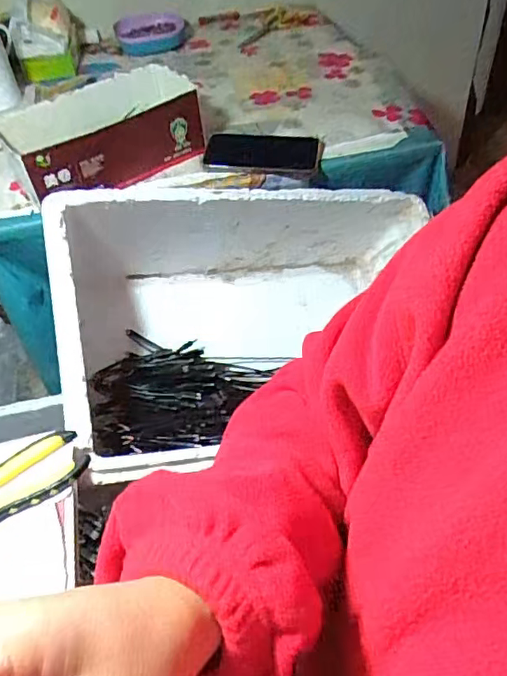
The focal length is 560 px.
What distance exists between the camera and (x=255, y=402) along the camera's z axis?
38.8 cm

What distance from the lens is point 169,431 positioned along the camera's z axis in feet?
2.167

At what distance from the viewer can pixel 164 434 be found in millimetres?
657

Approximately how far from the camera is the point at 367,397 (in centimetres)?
30.5

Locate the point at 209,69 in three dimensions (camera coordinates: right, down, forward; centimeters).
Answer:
(-7.8, -48.1, 99.1)

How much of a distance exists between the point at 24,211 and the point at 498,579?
2.368 feet

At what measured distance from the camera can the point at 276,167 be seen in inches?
30.61

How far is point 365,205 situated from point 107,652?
0.681 m

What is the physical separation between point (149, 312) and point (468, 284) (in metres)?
0.636

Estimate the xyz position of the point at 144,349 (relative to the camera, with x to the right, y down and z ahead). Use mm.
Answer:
(-157, 16, 802)

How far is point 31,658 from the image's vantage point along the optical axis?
0.647 feet

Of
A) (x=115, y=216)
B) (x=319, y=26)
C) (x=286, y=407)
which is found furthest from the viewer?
(x=319, y=26)

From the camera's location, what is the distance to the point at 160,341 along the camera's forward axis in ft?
2.709

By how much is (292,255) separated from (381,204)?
0.538 feet

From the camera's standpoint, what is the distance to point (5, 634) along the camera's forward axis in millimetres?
200

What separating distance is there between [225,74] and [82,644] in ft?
3.142

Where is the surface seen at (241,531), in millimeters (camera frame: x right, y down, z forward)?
(-6, 87, 253)

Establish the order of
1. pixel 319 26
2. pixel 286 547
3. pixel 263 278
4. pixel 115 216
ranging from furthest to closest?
pixel 319 26
pixel 263 278
pixel 115 216
pixel 286 547

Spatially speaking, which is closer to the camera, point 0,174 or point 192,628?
point 192,628

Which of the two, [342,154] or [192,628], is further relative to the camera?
[342,154]

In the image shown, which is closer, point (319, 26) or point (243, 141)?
point (243, 141)

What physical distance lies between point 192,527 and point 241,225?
56.8 centimetres

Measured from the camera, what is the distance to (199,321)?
33.67 inches
